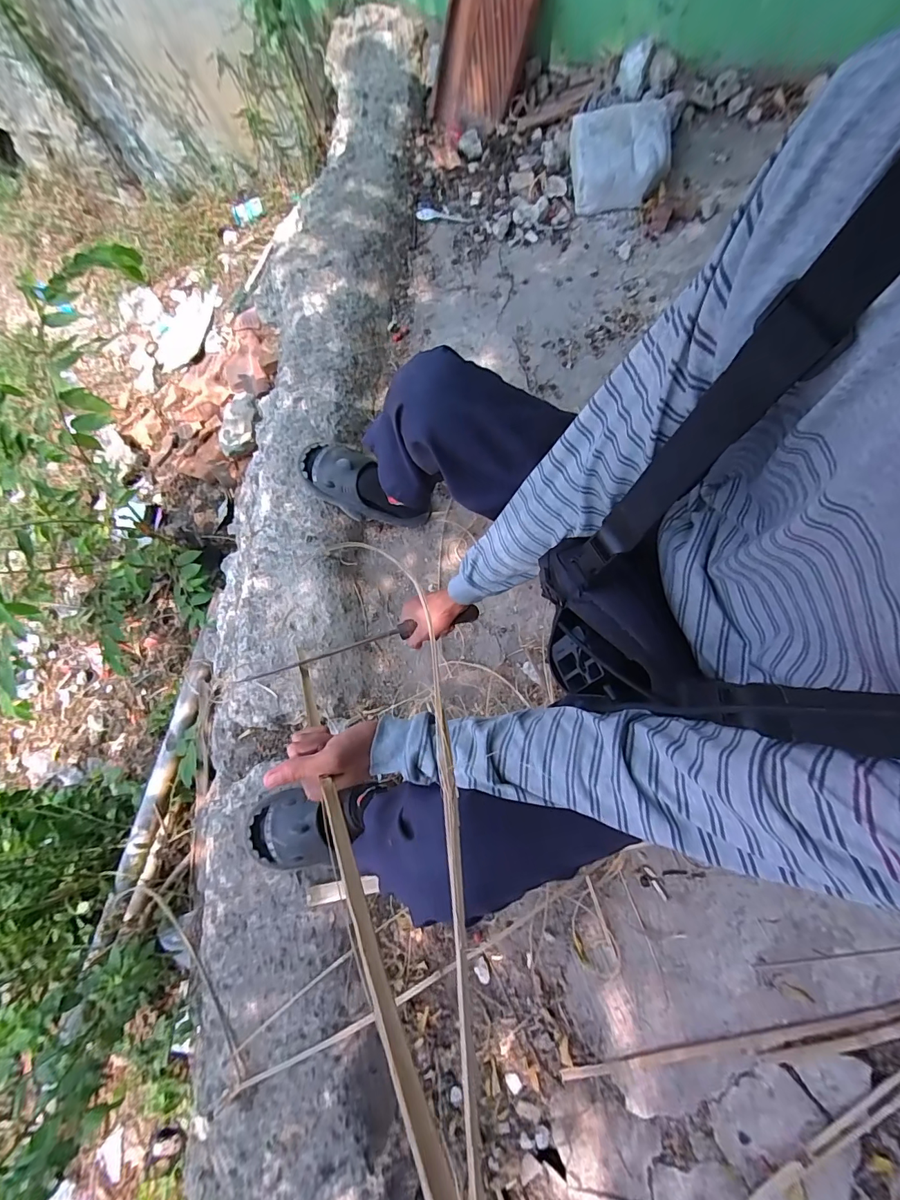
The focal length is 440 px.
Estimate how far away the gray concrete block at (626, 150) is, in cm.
108.4
